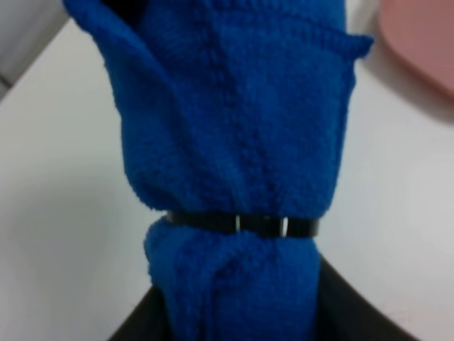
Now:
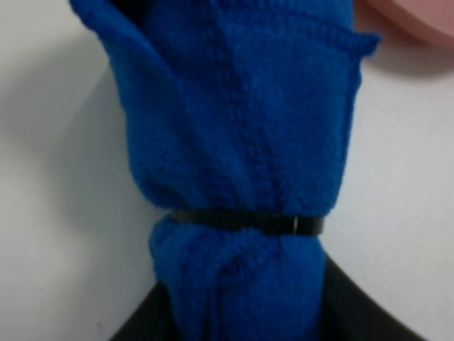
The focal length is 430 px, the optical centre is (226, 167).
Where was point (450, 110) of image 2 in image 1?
out of view
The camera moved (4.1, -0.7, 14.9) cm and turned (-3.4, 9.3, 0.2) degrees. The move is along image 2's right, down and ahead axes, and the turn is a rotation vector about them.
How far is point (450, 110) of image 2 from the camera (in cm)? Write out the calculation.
In image 1: out of view, so can't triangulate
Depth by eye ≈ 17.8 cm
